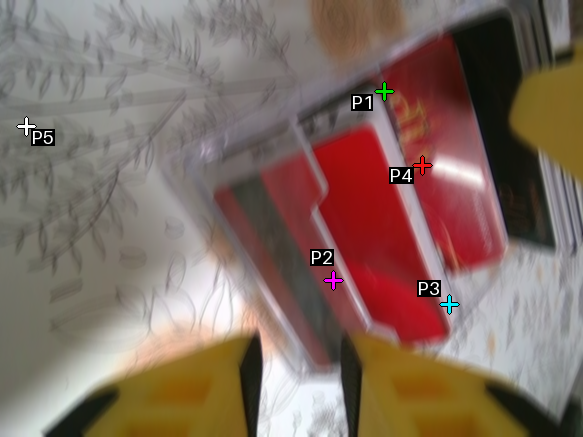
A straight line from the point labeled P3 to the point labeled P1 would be 7.8cm long.
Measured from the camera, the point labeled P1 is 10.7cm away.
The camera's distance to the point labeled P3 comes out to 12.8cm.
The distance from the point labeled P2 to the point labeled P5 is 9.9cm.
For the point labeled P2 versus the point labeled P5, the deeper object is the point labeled P2.
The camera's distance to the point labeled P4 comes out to 12.7cm.
